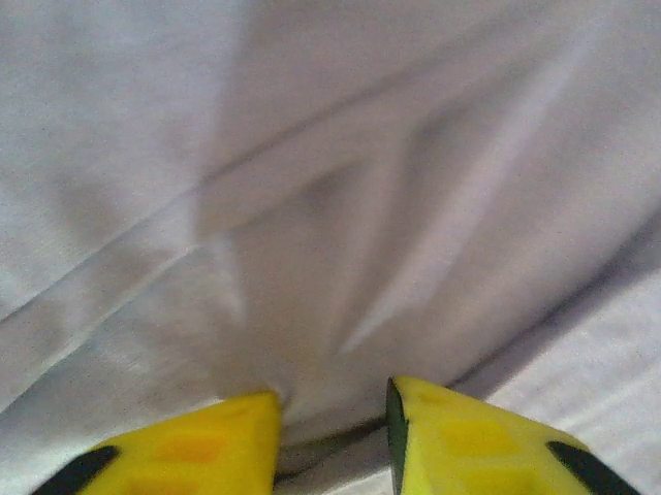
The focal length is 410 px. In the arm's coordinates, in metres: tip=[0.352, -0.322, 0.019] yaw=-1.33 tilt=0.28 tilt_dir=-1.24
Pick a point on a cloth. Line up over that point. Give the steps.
Cloth: at (308, 200)
Spot straight below the gripper: (330, 398)
Offset right in the picture ≈ -0.003 m
Offset up in the picture ≈ 0.048 m
Picture right, in the arm's axes = (cos(yaw), sin(yaw)) = (cos(-1.33), sin(-1.33)) = (0.238, -0.971)
Picture up, in the arm's axes = (-sin(yaw), cos(yaw)) = (0.971, 0.238)
Move = offset right × picture right + offset up × picture up = -0.003 × (0.238, -0.971) + 0.048 × (0.971, 0.238) = (0.046, 0.014) m
New position = tip + move = (0.352, -0.322) + (0.046, 0.014) = (0.398, -0.308) m
Length of the move = √(0.046² + 0.014²) = 0.048 m
Lined up before moving (within 0.02 m)? 0.048 ≥ 0.02, so no
